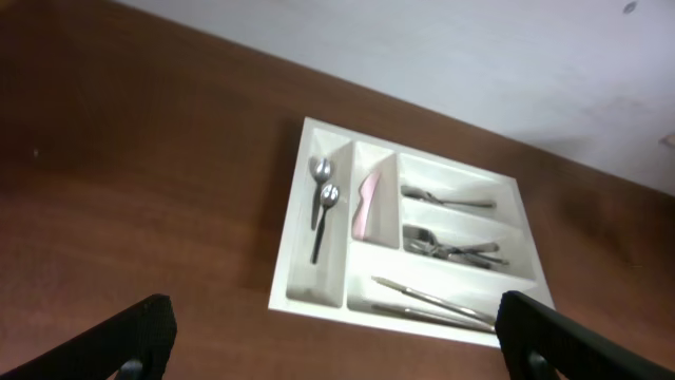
Prompt: Which is further into the scene, pixel x=46, y=268 or pixel x=104, y=40?
Response: Pixel x=104, y=40.

Prompt: Which is further into the scene, pixel x=393, y=108 or pixel x=180, y=284?
Response: Pixel x=393, y=108.

Prompt: Is pixel x=499, y=220 or pixel x=485, y=110 the nearer one?
Response: Pixel x=499, y=220.

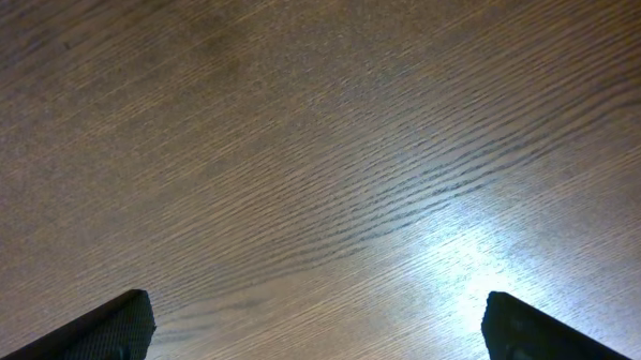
Prompt: Which is further into the scene, pixel x=193, y=57 or pixel x=583, y=252?
Response: Pixel x=583, y=252.

Prompt: Which is further into the scene, pixel x=265, y=325 or pixel x=494, y=25?
Response: Pixel x=265, y=325.

Prompt: Is pixel x=54, y=231 or pixel x=356, y=335 the nearer one?
Response: Pixel x=54, y=231.

